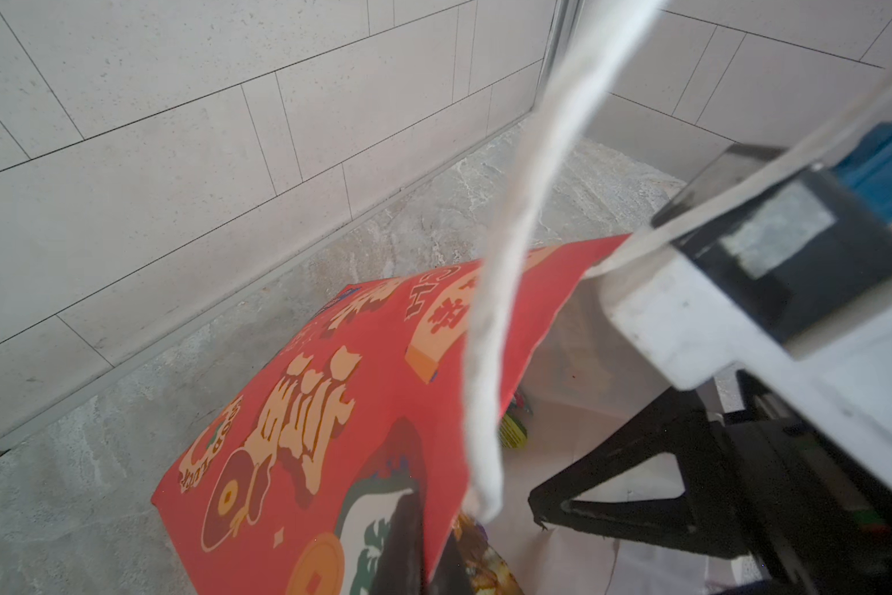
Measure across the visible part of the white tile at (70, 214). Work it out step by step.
True span ≈ 12.1 cm
Opposite edges: (48, 155), (98, 289)
Span in pixels = √((98 − 48)² + (289 − 155)²) = 143 px
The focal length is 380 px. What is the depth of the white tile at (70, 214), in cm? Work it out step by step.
Distance from the camera = focal length × true span ÷ span in pixels = 380 × 12.1 ÷ 143 = 32.2 cm
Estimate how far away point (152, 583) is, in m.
0.285
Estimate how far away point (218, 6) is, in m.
0.328
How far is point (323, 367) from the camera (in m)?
0.159
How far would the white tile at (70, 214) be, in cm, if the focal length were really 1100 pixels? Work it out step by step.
Distance from the camera = focal length × true span ÷ span in pixels = 1100 × 12.1 ÷ 143 = 93.1 cm
